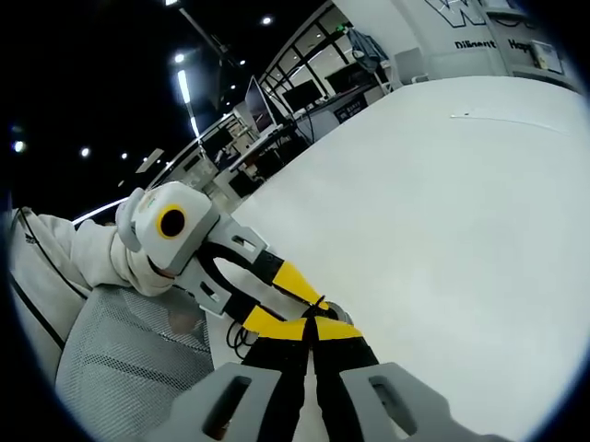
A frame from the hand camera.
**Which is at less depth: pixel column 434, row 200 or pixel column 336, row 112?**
Pixel column 434, row 200.

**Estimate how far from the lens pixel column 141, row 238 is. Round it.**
Around 11 cm.

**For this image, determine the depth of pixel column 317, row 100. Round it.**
Around 243 cm.

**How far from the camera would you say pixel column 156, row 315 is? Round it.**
Around 22 cm.

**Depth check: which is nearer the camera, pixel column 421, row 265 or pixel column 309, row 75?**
Pixel column 421, row 265.

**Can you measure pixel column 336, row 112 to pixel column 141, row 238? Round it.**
Around 218 cm.

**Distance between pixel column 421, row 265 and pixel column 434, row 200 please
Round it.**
Around 8 cm.

